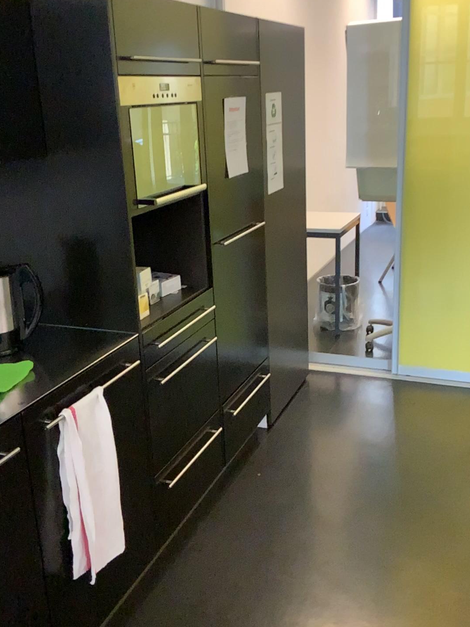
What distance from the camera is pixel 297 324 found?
3.77 meters

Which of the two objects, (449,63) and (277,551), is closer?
(277,551)

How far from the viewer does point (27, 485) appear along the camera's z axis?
5.63ft

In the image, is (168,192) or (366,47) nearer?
(168,192)

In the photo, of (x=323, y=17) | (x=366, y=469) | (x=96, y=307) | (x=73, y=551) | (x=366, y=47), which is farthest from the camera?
(x=323, y=17)

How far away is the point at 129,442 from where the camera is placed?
211 centimetres

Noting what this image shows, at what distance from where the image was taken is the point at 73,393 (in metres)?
1.89

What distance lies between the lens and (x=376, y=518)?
8.81ft

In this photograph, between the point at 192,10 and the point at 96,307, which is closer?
the point at 96,307

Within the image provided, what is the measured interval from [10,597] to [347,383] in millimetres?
2503

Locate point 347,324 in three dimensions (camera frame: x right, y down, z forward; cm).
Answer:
(72, 7, 446)

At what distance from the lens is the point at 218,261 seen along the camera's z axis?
2.72 meters

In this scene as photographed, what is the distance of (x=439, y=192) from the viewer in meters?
3.63

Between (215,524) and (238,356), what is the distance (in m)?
0.70

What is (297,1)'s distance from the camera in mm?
4337

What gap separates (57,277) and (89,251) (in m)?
0.16

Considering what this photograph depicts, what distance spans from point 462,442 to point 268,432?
0.90 m

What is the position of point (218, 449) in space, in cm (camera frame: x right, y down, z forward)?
(-7, 55, 287)

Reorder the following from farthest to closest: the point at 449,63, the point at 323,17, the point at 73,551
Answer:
the point at 323,17
the point at 449,63
the point at 73,551

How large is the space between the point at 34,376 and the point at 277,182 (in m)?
1.73

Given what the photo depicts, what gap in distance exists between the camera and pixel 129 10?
198cm

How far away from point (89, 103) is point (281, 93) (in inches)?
53.8

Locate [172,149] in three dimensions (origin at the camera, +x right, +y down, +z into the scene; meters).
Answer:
(-0.21, -0.55, 2.32)
